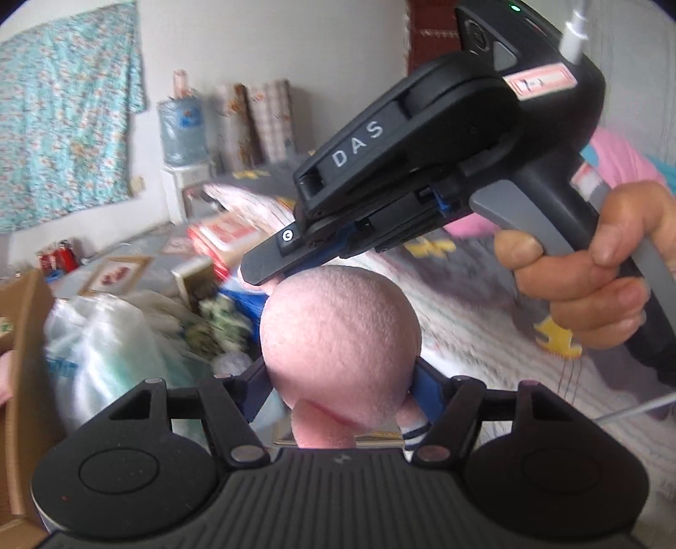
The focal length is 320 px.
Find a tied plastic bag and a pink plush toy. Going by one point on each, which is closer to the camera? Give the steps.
Tied plastic bag: pixel (104, 346), depth ≈ 19.4 cm
Pink plush toy: pixel (339, 330), depth ≈ 11.6 cm
Comparison: 11.6 < 19.4
Closer: pink plush toy
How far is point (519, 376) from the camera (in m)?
0.271
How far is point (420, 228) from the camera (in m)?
0.164
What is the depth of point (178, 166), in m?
1.501
